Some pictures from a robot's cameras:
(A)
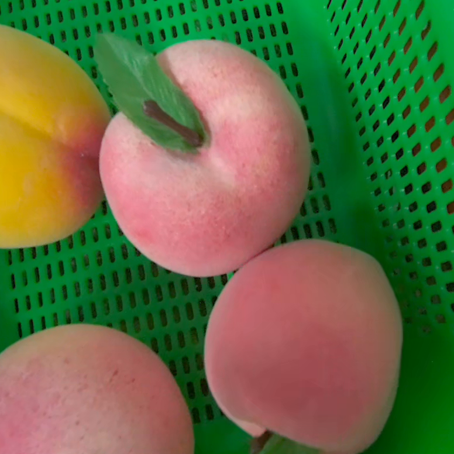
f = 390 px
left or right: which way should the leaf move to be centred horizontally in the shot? Right
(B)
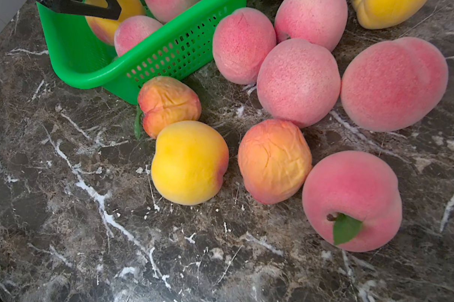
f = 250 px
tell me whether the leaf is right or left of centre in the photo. Right
